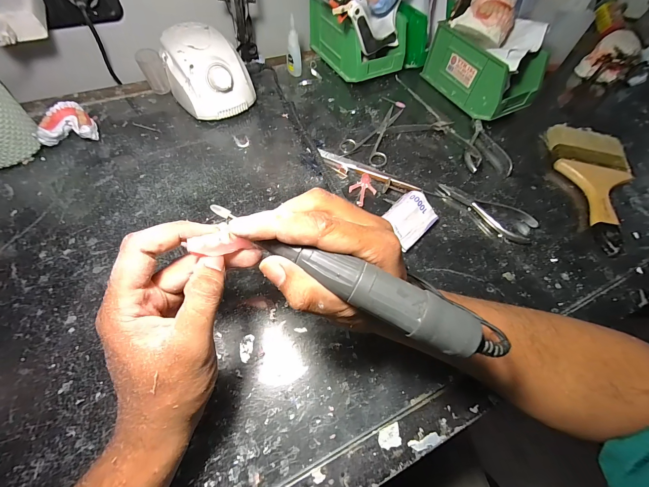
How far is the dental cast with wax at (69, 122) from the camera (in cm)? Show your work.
Edge pixels: (36, 131), (98, 132)
True span across the line of sight ≈ 8.6 cm
Span in pixels = √((98 − 36)² + (132 − 131)²) = 62 px
Focal length ≈ 280 px
Depth = focal length × true span ÷ span in pixels = 280 × 8.6 ÷ 62 = 38.8 cm
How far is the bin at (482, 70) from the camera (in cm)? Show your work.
Edge pixels: (425, 61), (538, 91)
True span across the line of sight ≈ 19.6 cm
Span in pixels = √((538 − 425)² + (91 − 61)²) = 117 px
Depth = focal length × true span ÷ span in pixels = 280 × 19.6 ÷ 117 = 46.9 cm
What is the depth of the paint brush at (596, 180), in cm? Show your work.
Edge pixels: (549, 127), (621, 250)
True span across the line of sight ≈ 19.8 cm
Span in pixels = √((621 − 549)² + (250 − 127)²) = 143 px
Depth = focal length × true span ÷ span in pixels = 280 × 19.8 ÷ 143 = 38.8 cm
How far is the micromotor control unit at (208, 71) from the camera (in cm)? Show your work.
Edge pixels: (186, 22), (224, 119)
True span across the line of sight ≈ 15.7 cm
Span in pixels = √((224 − 186)² + (119 − 22)²) = 104 px
Depth = focal length × true span ÷ span in pixels = 280 × 15.7 ÷ 104 = 42.3 cm
